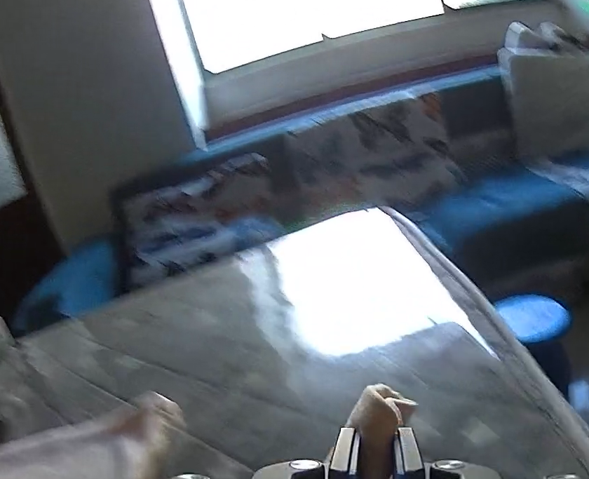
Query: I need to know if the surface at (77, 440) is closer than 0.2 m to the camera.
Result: No.
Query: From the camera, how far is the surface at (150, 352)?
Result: 0.54 m.
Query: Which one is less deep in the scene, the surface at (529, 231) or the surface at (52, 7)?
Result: The surface at (529, 231).
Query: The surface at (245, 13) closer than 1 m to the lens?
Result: No.
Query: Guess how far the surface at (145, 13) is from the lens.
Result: 2.05 m.
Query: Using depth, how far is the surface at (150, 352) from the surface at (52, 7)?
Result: 2.11 m.
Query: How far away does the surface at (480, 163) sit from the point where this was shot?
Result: 2.00 m.
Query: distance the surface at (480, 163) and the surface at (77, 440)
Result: 1.91 m.
